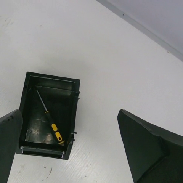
How much lateral travel brings the tool tip in line with the bin at x=24, y=99? left: 100 mm
how far do I still have to push forward to be even with the bin at x=24, y=99 131 mm
The screwdriver at x=52, y=125 — depth? 396 mm
State whether the screwdriver at x=52, y=125 appears left or right of the gripper. left
